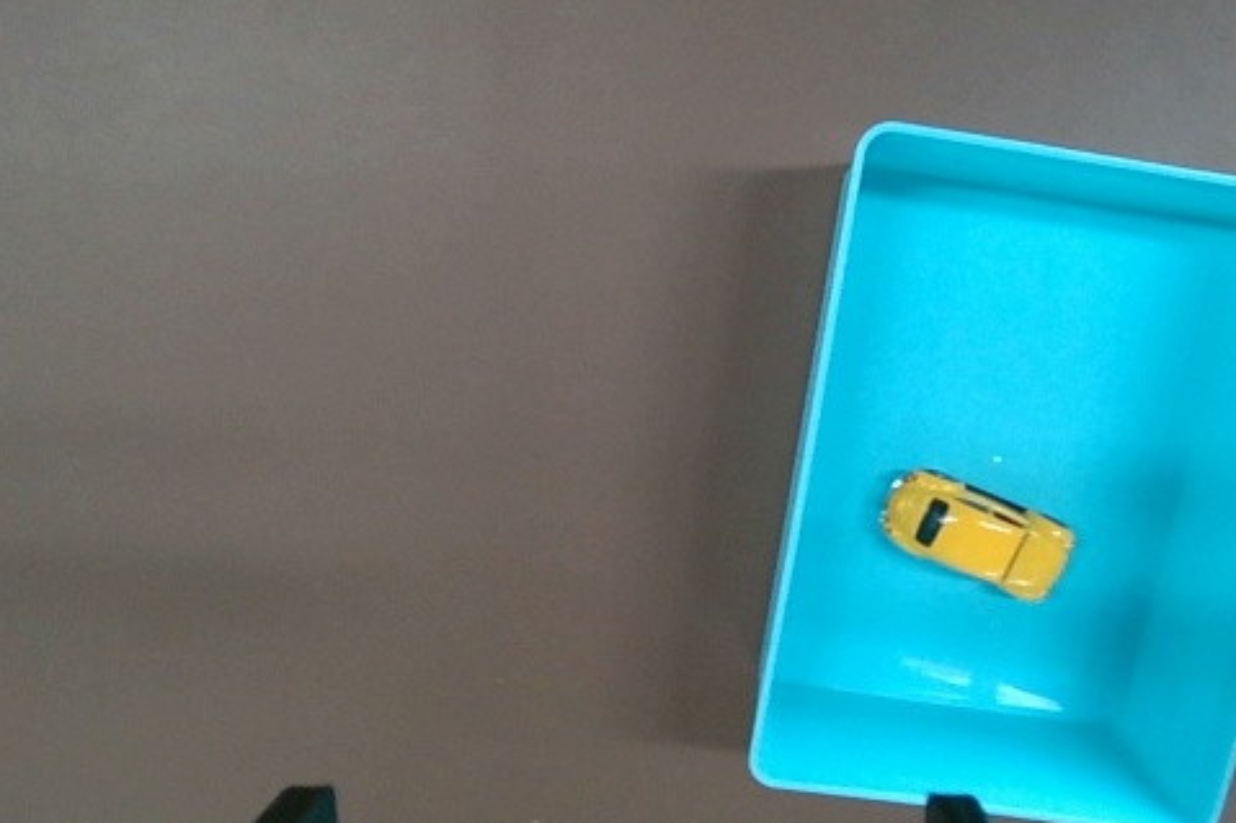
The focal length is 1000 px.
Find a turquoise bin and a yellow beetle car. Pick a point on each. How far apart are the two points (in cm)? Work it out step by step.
Turquoise bin: pixel (1113, 171), depth ~ 44.8 cm
Yellow beetle car: pixel (979, 535), depth ~ 53.9 cm
Difference in the image plane ~ 17.5 cm
Depth difference = 53.9 - 44.8 = 9.1 cm
Total distance = sqrt(difference in the image plane**2 + depth difference**2) = sqrt(17.5**2 + 9.1**2) = 19.7 cm
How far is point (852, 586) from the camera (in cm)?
57.8
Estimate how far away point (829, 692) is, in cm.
59.3
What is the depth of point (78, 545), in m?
0.573
